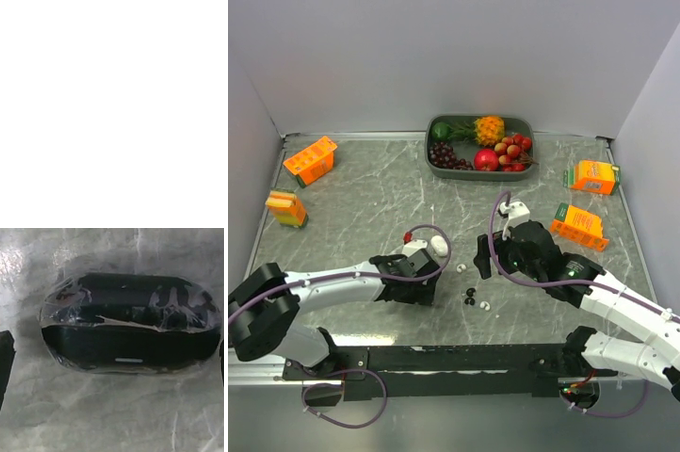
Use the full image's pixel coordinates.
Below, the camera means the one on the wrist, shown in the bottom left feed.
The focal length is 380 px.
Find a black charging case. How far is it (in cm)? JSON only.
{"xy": [130, 319], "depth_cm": 12.9}
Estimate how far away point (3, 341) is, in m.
0.14
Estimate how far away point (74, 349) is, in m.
0.13
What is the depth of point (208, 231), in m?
0.14
